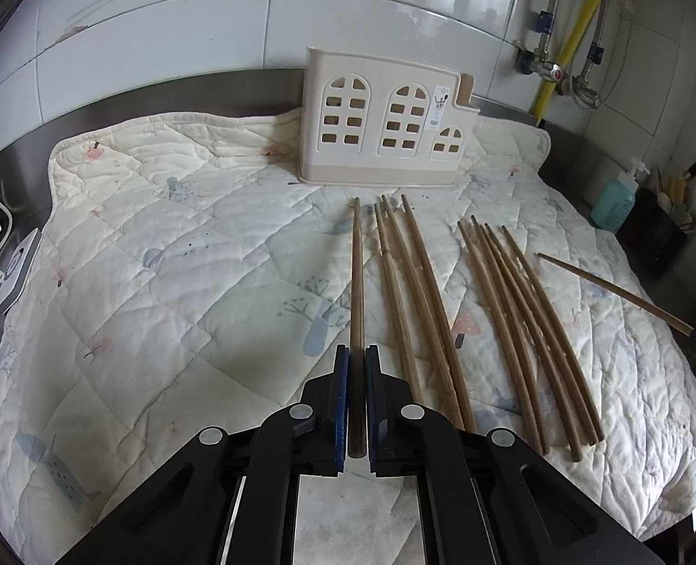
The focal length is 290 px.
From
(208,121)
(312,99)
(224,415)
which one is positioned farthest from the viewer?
(208,121)

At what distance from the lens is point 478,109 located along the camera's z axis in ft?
0.861

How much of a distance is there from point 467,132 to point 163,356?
1.168ft

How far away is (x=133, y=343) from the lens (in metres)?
0.148

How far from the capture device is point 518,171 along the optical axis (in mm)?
425

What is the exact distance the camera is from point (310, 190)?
0.935 feet

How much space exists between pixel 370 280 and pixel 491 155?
347 millimetres

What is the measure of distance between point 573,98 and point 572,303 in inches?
16.31

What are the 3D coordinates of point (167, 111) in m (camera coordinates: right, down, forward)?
(-0.206, -0.191, 0.242)

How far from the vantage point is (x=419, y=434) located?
0.072 m

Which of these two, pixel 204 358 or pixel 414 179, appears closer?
pixel 204 358

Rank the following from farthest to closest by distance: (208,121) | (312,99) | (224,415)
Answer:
(208,121)
(312,99)
(224,415)

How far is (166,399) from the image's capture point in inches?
5.16

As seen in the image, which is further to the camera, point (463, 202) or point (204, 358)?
point (463, 202)

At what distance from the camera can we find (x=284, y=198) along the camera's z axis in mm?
270

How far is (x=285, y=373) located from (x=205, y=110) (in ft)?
0.963

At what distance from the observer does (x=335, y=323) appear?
0.183 m

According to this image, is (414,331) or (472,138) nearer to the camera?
(414,331)

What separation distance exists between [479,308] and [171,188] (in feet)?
1.051

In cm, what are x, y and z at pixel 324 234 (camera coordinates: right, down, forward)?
(-2.0, -4.0, 24.1)

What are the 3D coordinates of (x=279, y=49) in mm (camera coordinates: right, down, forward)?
(-83, -269, 254)

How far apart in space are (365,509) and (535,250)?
0.294 meters

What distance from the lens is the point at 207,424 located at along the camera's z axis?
0.128 metres
